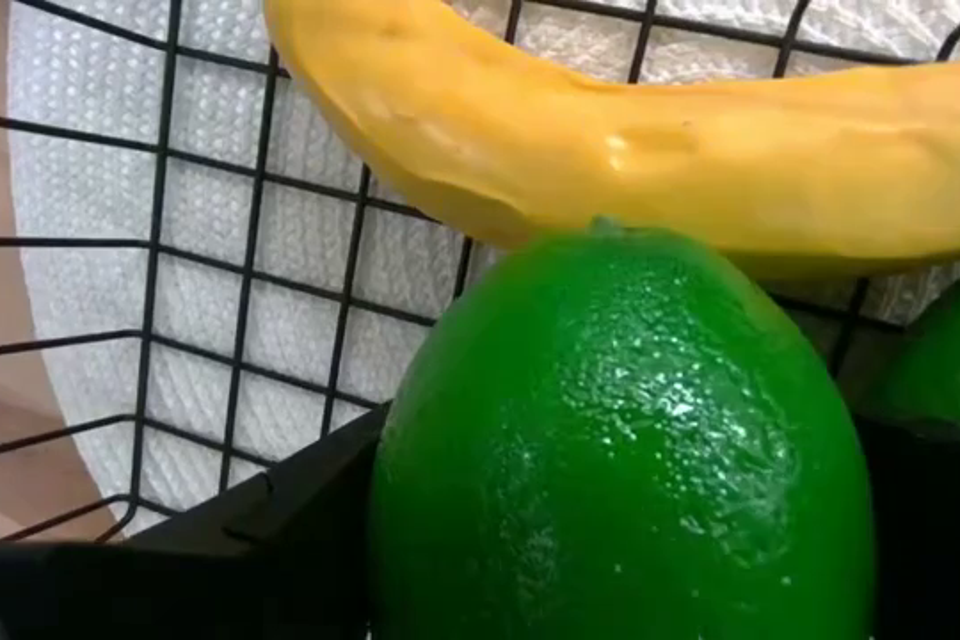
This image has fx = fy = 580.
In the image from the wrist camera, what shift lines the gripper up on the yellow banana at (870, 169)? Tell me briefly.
Shift it 1.5 inches right and 1.8 inches up.

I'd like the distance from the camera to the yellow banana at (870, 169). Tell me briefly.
About 3.3 inches.

